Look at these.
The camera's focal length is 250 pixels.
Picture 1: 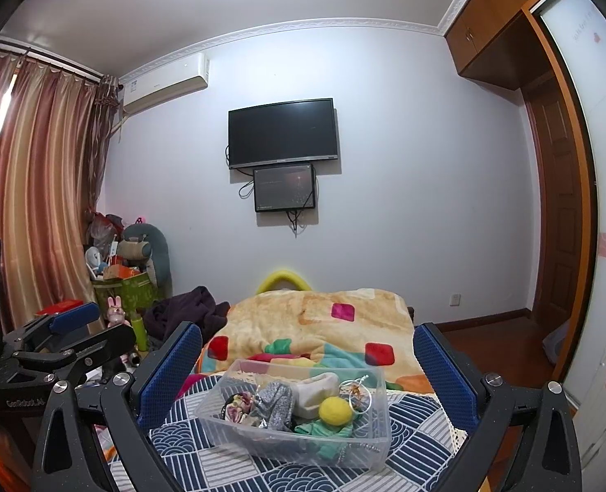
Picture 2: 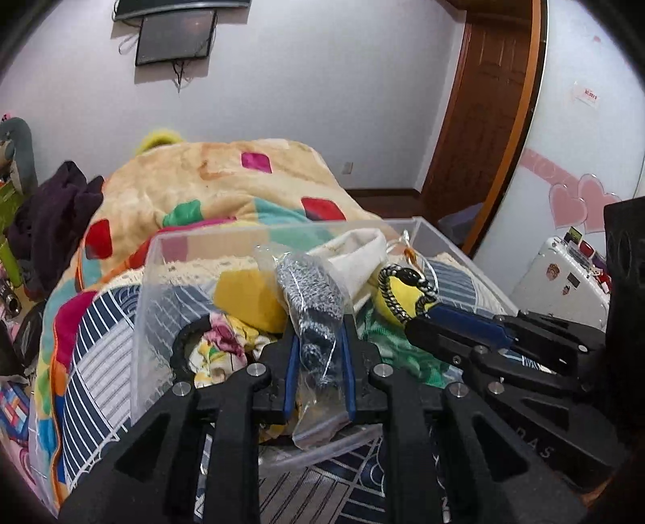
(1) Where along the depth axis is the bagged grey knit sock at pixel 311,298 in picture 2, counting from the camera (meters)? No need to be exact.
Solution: 0.1 metres
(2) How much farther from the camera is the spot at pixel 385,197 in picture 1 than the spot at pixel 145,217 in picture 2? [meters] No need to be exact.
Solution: 1.2 metres
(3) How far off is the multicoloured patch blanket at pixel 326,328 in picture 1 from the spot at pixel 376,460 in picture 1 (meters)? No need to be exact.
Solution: 0.5 metres
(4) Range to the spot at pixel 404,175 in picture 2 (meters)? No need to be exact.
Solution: 2.1 metres
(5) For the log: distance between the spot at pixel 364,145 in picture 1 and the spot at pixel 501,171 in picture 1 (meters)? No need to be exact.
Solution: 1.1 metres
